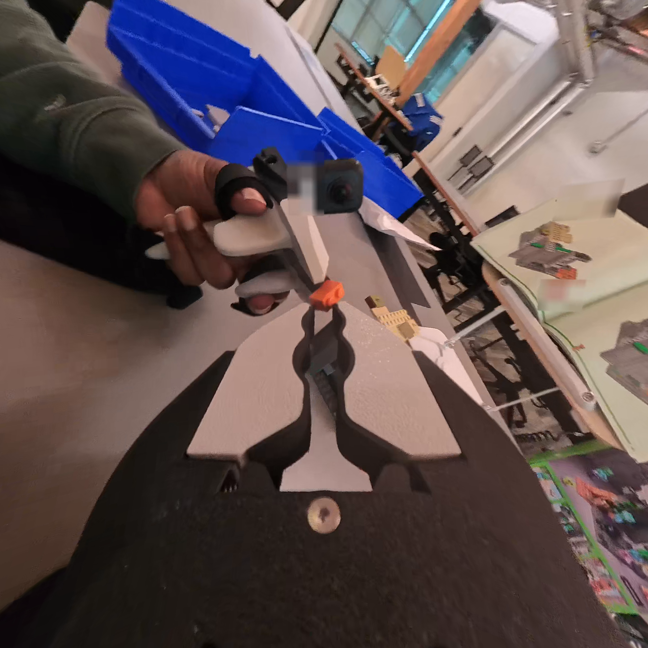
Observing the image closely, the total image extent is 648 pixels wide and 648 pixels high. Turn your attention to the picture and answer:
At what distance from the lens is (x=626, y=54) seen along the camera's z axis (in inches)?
137.33

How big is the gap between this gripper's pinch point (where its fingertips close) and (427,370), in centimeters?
7.0

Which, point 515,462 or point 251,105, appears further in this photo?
point 251,105

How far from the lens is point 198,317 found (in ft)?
0.881

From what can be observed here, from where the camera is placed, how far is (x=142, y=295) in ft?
0.808

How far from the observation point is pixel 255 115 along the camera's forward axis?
14.72 inches

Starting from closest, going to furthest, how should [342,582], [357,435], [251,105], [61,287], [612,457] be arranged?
[342,582] < [357,435] < [61,287] < [612,457] < [251,105]

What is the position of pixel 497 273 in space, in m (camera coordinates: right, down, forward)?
(0.293, -0.086, 0.458)

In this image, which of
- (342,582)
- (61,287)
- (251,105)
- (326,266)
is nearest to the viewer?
(342,582)

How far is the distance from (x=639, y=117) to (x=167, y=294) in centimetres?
567.7

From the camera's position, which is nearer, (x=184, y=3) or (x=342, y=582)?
(x=342, y=582)

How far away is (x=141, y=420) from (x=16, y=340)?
0.093 m

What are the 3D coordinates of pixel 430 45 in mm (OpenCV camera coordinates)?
(1377, -3599, 3516)

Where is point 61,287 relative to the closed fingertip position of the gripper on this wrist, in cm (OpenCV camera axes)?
(-20.3, -2.0, 6.6)

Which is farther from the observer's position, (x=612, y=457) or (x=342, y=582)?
(x=612, y=457)

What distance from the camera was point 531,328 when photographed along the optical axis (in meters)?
0.402

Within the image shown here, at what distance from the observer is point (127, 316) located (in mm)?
229

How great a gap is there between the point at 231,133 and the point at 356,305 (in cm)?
30.8

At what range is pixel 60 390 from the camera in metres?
0.179

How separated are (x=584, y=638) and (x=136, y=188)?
28.2 cm

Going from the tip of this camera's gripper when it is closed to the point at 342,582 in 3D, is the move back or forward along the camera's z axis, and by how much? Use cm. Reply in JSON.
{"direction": "back", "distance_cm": 10.2}

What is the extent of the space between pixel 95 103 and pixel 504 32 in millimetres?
6697

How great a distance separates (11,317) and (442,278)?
355.3 cm

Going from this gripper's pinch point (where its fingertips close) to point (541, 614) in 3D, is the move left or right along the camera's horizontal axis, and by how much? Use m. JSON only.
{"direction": "right", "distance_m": 0.031}

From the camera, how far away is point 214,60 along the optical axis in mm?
492

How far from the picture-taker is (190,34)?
1.430ft

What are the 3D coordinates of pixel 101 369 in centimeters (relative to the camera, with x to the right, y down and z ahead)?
(-16.2, 3.3, 19.8)
